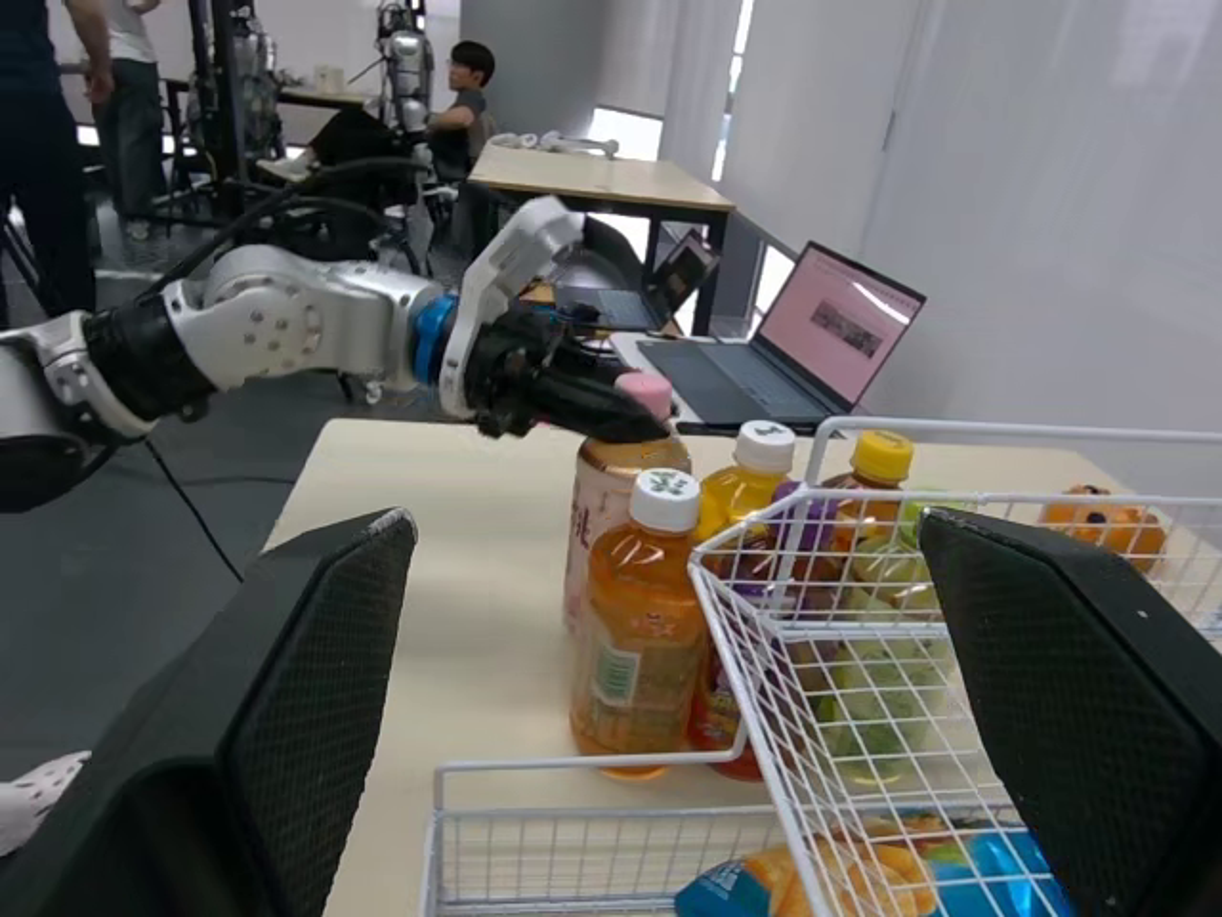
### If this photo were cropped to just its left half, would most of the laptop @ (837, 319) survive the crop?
No

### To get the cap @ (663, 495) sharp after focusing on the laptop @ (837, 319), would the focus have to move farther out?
No

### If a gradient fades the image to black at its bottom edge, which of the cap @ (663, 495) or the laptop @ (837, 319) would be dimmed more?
The cap

